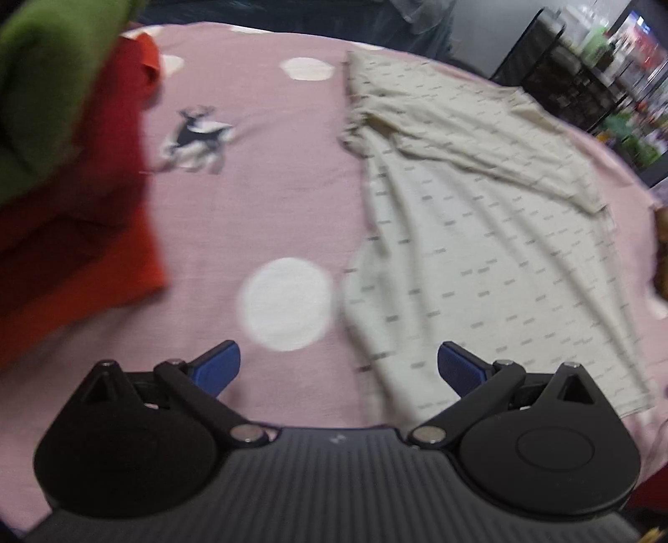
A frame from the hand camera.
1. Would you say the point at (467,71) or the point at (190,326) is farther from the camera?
point at (467,71)
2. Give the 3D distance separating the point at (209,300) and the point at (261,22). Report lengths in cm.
84.9
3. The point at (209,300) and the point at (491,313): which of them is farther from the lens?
point at (491,313)
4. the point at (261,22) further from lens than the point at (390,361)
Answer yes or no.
Yes
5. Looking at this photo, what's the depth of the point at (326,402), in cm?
20.1
